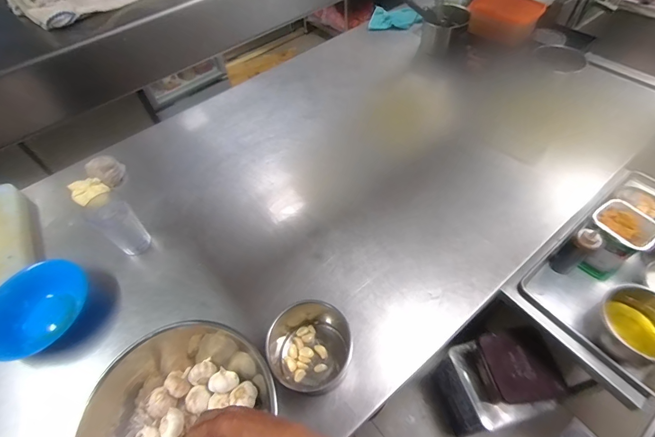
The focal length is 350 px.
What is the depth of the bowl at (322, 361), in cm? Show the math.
Edge pixels: (308, 300), (308, 394)
True span: about 18.5 cm
Span in the image = 394 - 300 = 94 px
Depth = focal length * true span / span in the image = 350 * 18.5 / 94 = 68.9 cm
